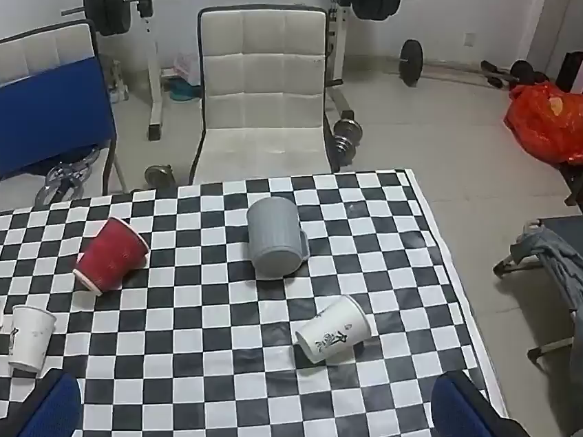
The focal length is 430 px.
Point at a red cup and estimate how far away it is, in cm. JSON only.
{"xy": [118, 248], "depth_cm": 65.9}
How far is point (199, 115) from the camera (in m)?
2.241
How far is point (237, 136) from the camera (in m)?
1.425
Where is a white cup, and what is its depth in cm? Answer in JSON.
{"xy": [340, 326], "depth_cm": 57.7}
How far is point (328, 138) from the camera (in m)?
1.464
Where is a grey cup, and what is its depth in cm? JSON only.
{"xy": [279, 246], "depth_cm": 64.4}
